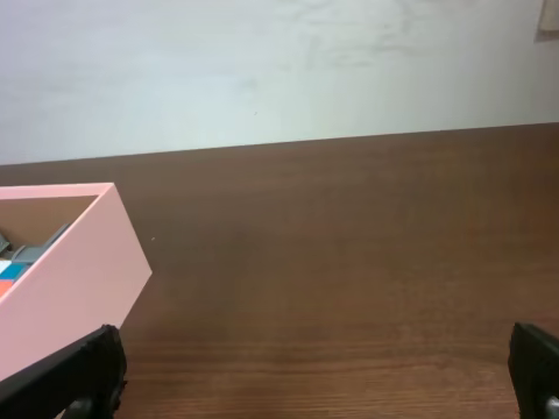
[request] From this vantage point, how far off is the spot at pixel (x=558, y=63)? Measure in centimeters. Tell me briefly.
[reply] Somewhere near 52.2 centimetres.
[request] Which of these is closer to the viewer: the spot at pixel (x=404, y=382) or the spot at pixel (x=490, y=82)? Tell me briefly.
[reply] I'd say the spot at pixel (x=404, y=382).
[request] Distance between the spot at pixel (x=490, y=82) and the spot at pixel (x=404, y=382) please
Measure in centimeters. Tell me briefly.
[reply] approx 48.6 centimetres
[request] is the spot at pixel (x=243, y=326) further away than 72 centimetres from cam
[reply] nope
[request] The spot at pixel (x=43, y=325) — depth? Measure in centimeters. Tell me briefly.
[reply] Depth: 24.8 centimetres.
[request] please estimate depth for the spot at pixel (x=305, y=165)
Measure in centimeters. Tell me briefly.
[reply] I'd estimate 54.1 centimetres.
